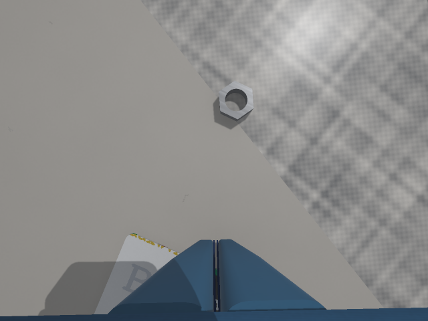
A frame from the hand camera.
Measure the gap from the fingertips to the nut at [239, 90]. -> 6.3 centimetres.
